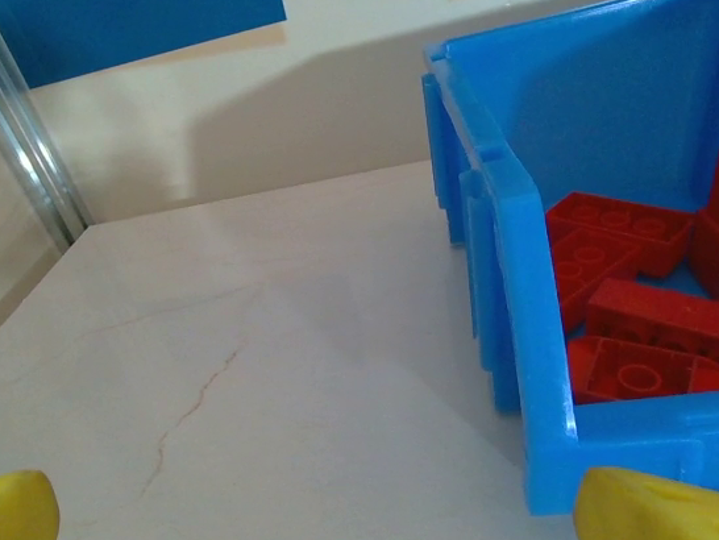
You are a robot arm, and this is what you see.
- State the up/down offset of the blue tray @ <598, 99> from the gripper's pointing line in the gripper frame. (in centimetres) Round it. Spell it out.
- up five centimetres
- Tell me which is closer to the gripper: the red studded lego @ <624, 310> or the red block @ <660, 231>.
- the red studded lego
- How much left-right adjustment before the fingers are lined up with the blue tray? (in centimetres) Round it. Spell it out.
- right sixteen centimetres
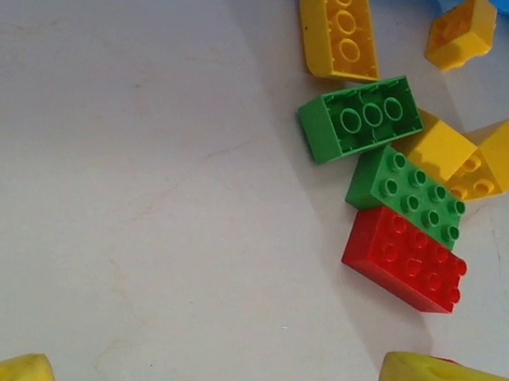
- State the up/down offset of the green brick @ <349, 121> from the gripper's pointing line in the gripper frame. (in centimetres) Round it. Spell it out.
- up two centimetres
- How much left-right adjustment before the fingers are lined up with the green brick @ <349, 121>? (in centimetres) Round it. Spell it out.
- right seven centimetres
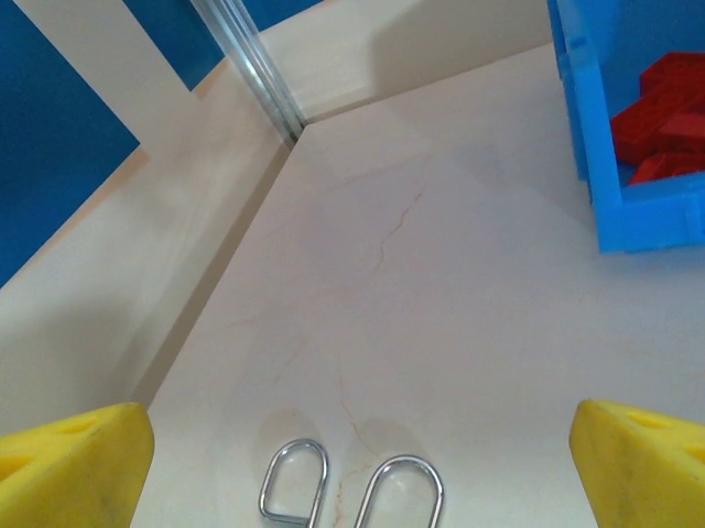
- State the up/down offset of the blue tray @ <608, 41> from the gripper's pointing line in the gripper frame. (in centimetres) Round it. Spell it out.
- up eight centimetres
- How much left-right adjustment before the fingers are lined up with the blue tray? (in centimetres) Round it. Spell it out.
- right twenty centimetres
